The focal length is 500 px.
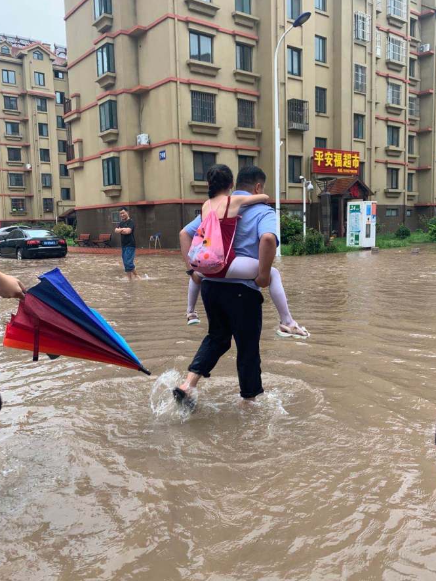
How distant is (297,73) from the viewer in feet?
90.6

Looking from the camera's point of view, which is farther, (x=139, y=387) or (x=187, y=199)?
(x=187, y=199)

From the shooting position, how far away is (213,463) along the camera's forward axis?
3.20m

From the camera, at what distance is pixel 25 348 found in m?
3.20

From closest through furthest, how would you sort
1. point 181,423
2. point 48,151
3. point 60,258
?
point 181,423 → point 60,258 → point 48,151

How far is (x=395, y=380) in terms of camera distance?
467 centimetres

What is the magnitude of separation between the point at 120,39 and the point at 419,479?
2731 centimetres

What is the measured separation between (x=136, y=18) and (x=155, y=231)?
36.9 ft

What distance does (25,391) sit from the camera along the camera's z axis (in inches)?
185

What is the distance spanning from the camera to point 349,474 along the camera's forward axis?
3.00 metres

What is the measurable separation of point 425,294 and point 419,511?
7.64m

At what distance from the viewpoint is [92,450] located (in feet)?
11.2

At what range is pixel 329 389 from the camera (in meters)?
4.55

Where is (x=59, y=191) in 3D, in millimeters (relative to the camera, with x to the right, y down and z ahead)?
(-14639, -9151, 46190)

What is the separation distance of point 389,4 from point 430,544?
3741 centimetres

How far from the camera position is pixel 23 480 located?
303 cm

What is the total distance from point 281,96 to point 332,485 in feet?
87.5

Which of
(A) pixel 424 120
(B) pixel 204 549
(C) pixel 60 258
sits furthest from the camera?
(A) pixel 424 120

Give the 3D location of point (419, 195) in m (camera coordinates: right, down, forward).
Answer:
(15.32, -7.19, 37.36)

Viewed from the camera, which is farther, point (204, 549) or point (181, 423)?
point (181, 423)

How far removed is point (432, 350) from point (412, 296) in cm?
396

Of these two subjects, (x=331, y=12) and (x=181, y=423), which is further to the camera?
(x=331, y=12)

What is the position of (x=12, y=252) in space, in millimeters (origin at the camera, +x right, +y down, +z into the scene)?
(-9097, -1699, 22123)
